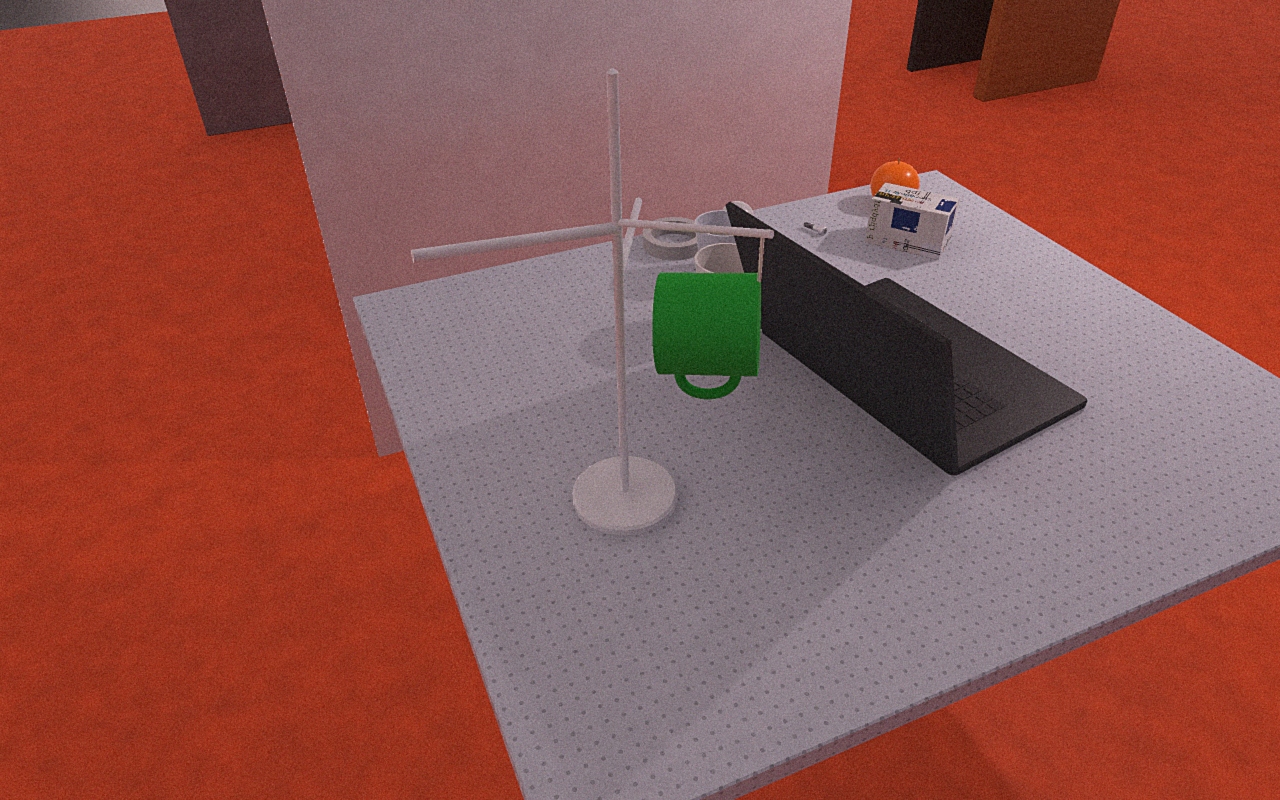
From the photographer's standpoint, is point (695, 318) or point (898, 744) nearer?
point (695, 318)

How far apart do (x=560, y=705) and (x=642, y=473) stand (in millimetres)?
300

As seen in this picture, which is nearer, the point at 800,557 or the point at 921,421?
the point at 800,557

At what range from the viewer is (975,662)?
0.85m

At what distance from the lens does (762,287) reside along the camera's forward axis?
1.18 meters

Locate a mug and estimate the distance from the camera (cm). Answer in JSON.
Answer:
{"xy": [707, 328], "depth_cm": 73.4}

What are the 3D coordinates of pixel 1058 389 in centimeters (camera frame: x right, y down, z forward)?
(53.3, -1.3, 115.1)

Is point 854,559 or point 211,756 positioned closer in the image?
point 854,559

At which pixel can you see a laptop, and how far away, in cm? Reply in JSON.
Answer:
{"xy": [901, 356], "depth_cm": 96.9}

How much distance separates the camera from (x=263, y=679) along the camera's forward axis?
1.55 metres

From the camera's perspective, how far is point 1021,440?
1.09 meters

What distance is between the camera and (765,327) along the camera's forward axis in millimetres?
1256

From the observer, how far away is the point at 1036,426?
3.593 feet

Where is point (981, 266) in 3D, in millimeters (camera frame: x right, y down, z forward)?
(535, -209, 1417)

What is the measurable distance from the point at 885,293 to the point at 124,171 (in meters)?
2.93

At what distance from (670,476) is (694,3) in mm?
1056

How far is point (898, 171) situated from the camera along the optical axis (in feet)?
5.01

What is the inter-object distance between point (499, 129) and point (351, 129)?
0.868 ft

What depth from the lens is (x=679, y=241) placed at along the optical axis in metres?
1.49
